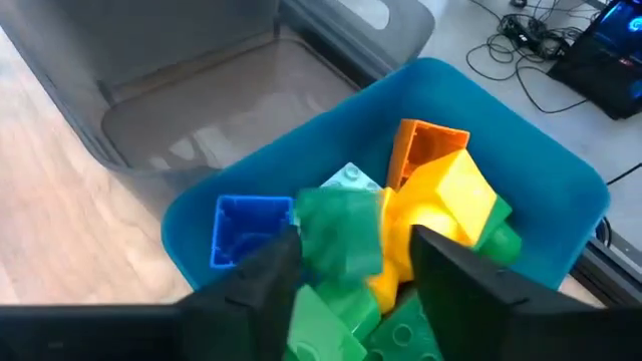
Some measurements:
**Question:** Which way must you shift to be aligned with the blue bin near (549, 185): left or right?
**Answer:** right

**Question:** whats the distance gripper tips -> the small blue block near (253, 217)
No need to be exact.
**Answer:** 5 cm

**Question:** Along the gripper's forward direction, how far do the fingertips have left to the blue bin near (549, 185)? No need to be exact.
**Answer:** 7 cm

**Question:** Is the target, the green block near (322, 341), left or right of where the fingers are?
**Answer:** left

